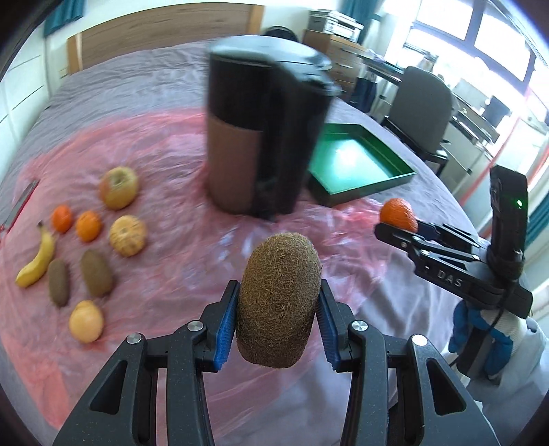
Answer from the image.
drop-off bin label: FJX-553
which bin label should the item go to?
bin FJX-553
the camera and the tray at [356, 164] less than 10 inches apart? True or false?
False
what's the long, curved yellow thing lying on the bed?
it's a banana.
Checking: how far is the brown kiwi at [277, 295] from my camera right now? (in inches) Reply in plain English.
Estimated at 3.6 inches.
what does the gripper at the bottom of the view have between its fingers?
it's holding a brown, oval fruit that looks like a kiwi.
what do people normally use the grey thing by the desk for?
it's a chair, so it's used for sitting on.
